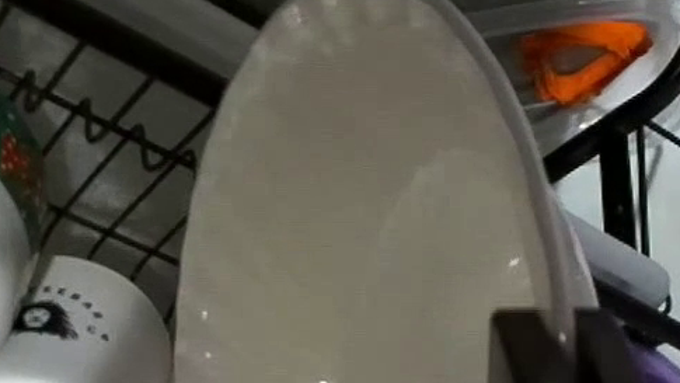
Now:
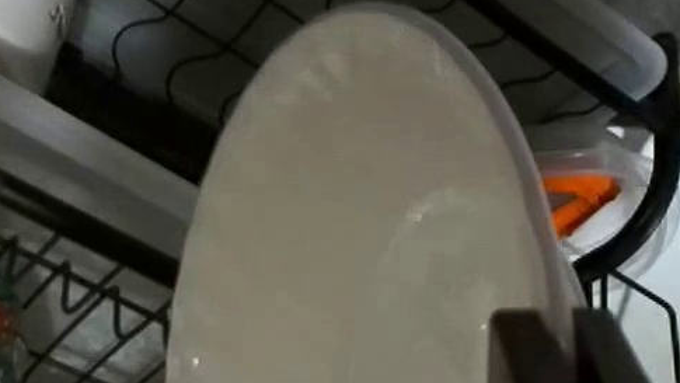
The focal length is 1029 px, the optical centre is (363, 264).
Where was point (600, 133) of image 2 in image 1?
out of view
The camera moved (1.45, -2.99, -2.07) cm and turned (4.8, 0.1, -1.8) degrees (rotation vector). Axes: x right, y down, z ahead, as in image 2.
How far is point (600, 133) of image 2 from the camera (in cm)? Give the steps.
In image 1: out of view, so can't triangulate
Depth: about 62.4 cm
